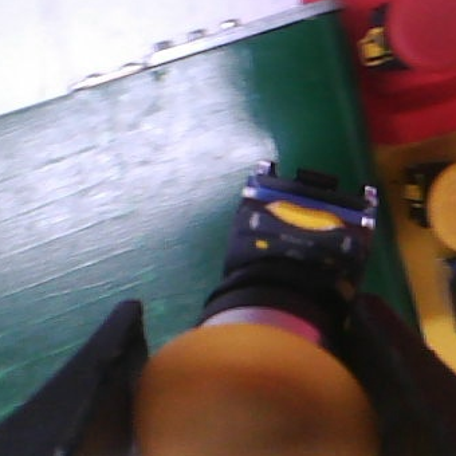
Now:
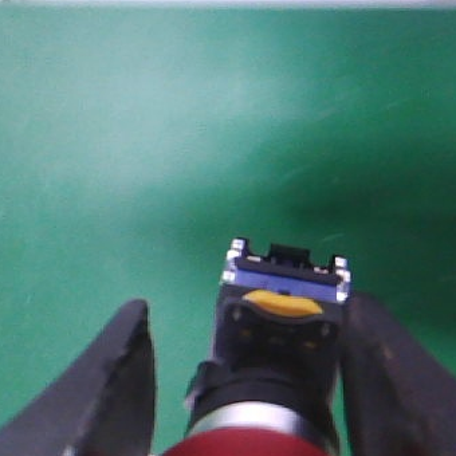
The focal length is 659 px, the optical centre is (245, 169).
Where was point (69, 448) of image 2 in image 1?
on the gripper
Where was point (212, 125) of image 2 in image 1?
out of view
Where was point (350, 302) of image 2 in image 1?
on the gripper
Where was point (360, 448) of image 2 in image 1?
on the gripper
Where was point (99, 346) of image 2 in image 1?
on the gripper
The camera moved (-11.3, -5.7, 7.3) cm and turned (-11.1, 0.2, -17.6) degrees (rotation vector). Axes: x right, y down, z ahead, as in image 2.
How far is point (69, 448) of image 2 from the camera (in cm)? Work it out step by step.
Match in image 1: it moves with the camera, so can't triangulate
Depth ≈ 7.1 cm
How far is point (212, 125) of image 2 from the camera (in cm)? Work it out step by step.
Match in image 1: out of view, so can't triangulate
Depth ≈ 19.3 cm
